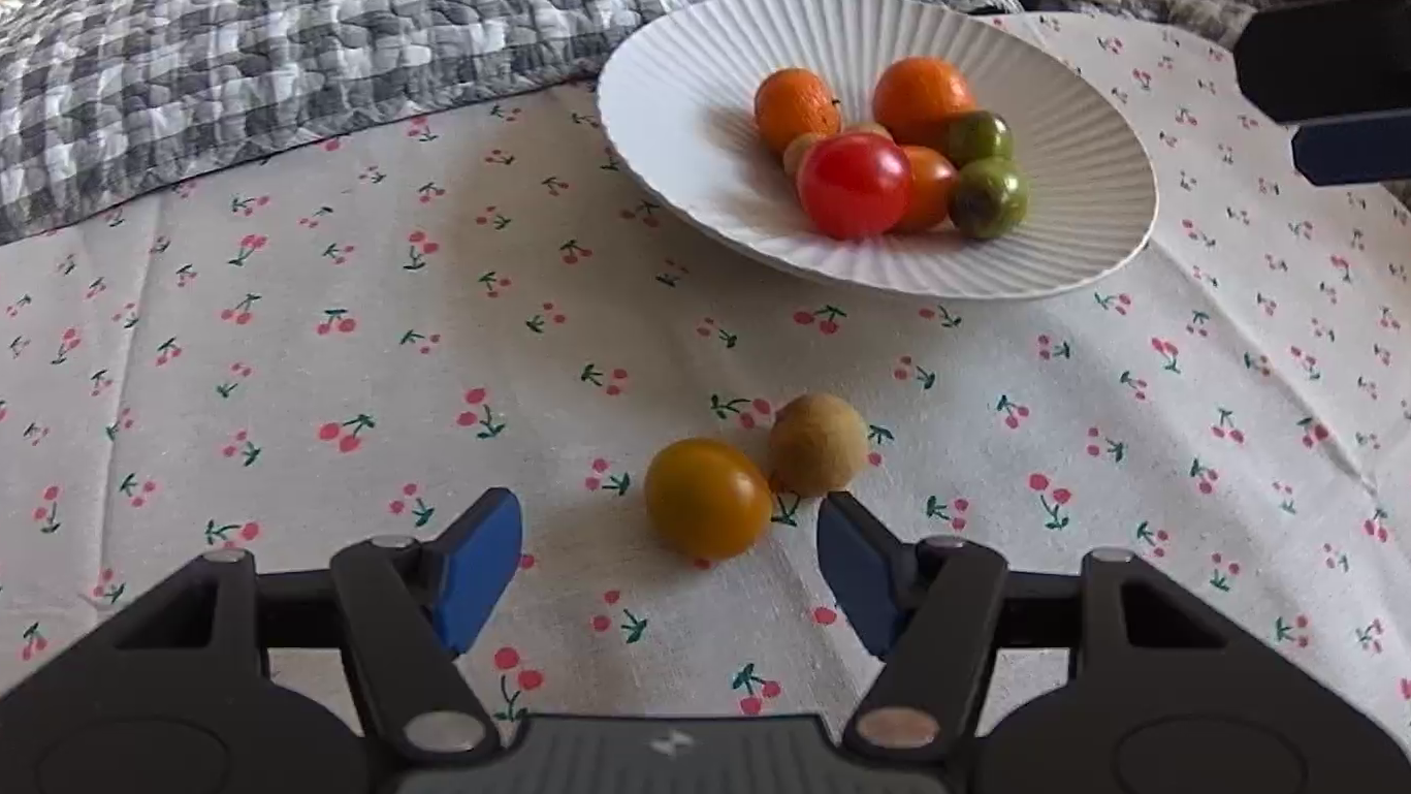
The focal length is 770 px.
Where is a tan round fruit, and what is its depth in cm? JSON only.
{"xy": [816, 442], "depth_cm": 19.3}
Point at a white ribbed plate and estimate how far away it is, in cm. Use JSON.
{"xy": [1073, 241], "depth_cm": 23.6}
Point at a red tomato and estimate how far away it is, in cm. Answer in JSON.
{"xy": [853, 182], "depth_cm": 23.2}
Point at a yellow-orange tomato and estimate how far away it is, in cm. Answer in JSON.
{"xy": [708, 496], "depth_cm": 18.0}
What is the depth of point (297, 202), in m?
0.294
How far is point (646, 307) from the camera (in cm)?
25.0
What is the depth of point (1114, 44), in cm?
38.1
